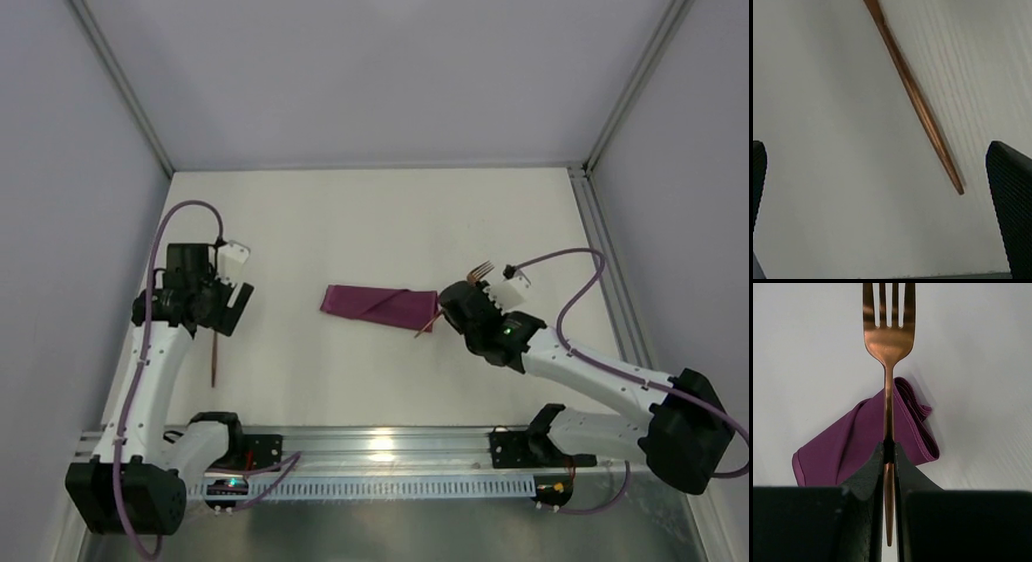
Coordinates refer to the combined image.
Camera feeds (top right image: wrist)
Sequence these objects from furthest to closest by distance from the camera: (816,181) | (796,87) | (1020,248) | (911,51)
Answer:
(816,181), (796,87), (911,51), (1020,248)

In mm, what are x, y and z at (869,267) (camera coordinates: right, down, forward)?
(-20, 111, 382)

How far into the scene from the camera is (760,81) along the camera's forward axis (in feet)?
1.098

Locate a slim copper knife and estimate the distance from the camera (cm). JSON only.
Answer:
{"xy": [895, 54], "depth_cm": 28.6}

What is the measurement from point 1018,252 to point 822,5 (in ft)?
0.746

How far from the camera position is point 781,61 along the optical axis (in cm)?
32.1

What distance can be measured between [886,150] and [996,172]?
187mm

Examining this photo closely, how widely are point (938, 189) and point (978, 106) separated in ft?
0.245

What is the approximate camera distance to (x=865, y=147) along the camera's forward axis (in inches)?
13.00

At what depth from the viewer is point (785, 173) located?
366mm

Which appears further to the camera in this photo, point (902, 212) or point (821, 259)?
point (821, 259)

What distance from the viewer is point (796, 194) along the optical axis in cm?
37.3

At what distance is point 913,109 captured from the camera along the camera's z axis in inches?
11.95

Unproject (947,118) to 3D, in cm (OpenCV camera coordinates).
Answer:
(3.8, -1.5, 29.8)

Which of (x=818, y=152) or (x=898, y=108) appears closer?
(x=898, y=108)

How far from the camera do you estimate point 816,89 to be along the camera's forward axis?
32.1 cm

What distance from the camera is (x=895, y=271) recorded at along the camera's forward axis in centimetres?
37.4

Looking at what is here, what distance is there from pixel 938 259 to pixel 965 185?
2.94 inches
